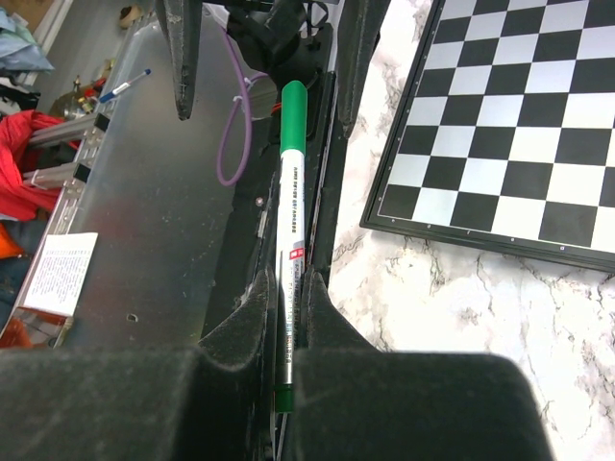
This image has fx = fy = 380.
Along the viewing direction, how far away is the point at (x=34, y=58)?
About 67.7 in from the camera.
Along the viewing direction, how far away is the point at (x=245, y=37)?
About 16.8 in from the camera.
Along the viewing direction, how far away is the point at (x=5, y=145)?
About 32.1 in from the camera.
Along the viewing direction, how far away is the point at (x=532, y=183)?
About 12.7 in from the camera.
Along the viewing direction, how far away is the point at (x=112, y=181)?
About 26.9 in from the camera.
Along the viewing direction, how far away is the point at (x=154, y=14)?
About 33.6 in from the camera.
